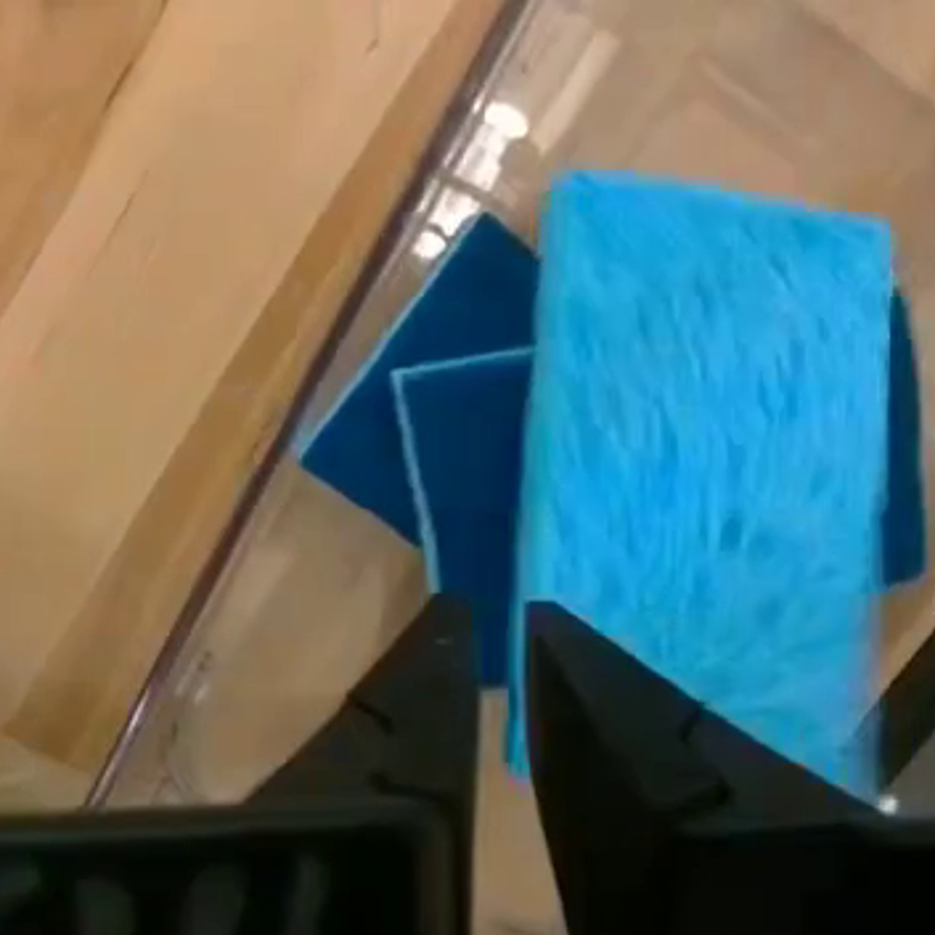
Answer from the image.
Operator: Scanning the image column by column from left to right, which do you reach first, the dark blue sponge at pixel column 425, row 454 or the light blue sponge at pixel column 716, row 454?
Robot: The dark blue sponge
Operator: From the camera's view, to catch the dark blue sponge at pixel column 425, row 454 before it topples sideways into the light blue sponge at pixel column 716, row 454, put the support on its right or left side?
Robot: Right
